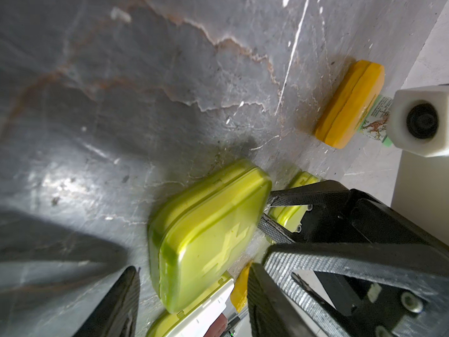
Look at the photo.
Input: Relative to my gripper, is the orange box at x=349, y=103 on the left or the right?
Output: right
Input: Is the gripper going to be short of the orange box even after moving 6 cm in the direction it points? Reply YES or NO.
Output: YES
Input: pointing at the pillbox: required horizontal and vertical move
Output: right 0.5 cm, then up 1.9 cm
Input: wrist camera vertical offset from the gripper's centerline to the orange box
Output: up 4.5 cm
